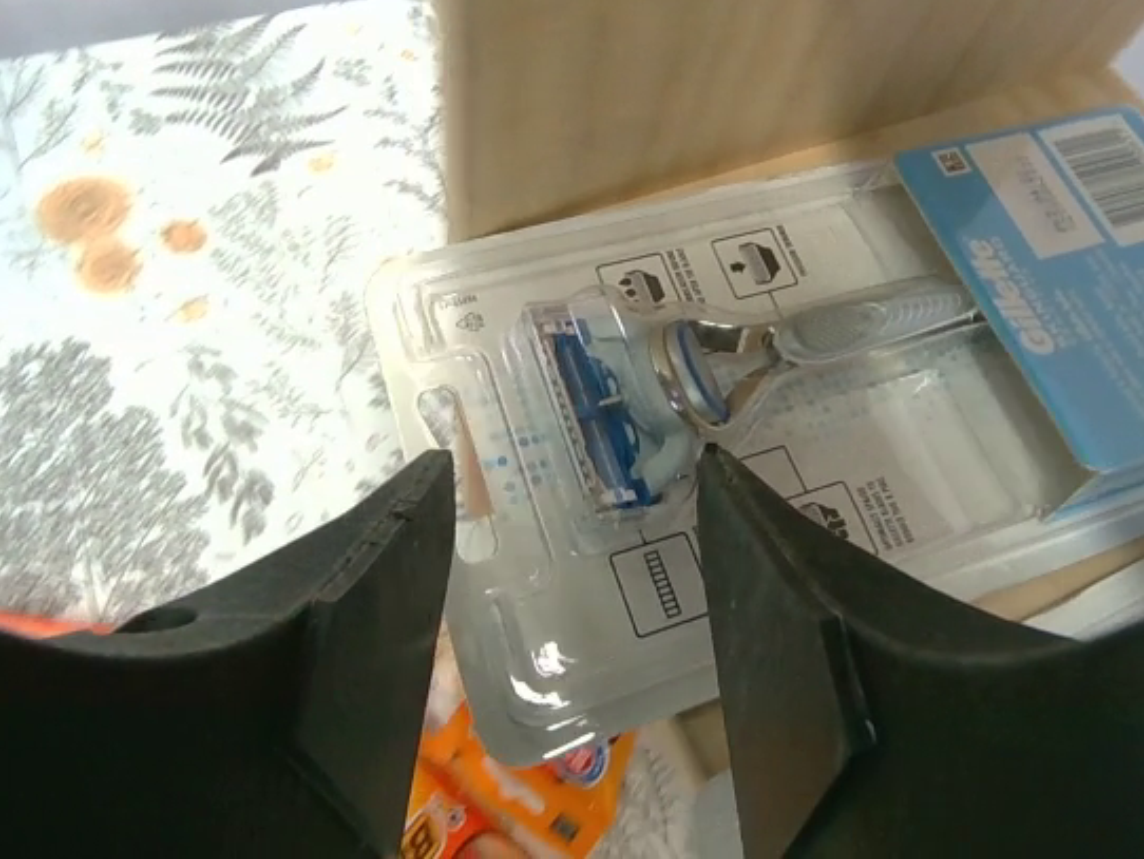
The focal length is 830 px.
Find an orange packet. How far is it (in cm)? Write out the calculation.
Pixel: (562, 805)
Endpoints: (438, 765), (619, 799)
Size in the image = sqrt((619 - 438)**2 + (799 - 765)**2) = 184 px
Real size ~ 6.8 cm
Depth = focal length * real size / size in the image = 830 * 6.8 / 184 = 30.7 cm
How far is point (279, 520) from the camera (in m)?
0.365
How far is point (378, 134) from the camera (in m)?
0.471
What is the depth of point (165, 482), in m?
0.367
